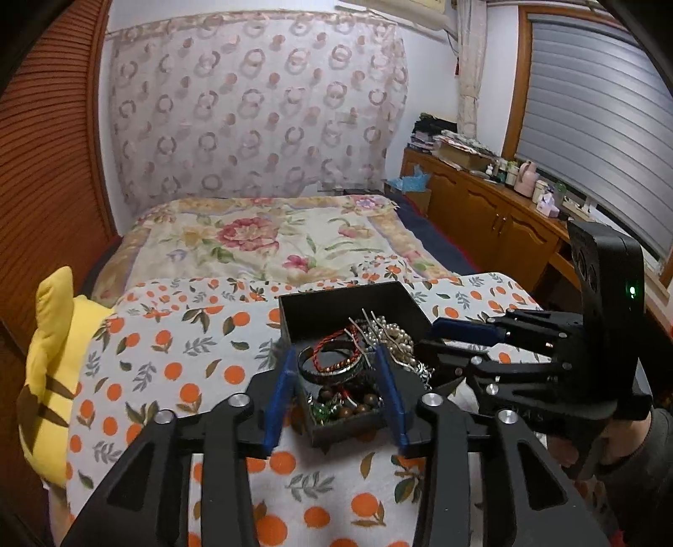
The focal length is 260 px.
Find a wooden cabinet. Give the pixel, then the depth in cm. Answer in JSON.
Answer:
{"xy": [483, 210], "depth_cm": 137.4}

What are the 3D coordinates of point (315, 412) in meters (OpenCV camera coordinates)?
(-0.018, 0.106, 0.200)

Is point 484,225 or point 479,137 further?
point 479,137

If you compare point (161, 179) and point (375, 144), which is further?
point (375, 144)

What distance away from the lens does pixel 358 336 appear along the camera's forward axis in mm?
261

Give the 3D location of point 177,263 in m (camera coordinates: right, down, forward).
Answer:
(-0.544, -0.079, 0.764)

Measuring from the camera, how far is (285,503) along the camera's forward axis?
140 mm

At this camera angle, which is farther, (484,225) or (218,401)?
(484,225)

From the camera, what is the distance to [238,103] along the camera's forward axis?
138.9 cm

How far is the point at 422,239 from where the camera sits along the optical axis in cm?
109.6

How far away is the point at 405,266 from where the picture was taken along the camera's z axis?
749mm

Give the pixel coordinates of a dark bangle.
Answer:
[337,377]

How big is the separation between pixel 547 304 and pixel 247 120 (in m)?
2.365

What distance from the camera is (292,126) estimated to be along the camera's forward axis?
5.362 feet

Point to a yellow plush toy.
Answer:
(46,378)

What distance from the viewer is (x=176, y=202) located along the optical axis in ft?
3.487

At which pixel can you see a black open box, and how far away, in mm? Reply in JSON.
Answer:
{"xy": [348, 309], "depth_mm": 266}

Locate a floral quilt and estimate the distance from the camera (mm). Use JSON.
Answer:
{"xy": [261, 240], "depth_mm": 960}

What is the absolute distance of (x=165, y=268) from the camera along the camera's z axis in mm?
718

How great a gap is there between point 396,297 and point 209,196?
1936mm

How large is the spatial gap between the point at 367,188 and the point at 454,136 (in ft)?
2.870

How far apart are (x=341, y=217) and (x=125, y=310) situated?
1.000 m
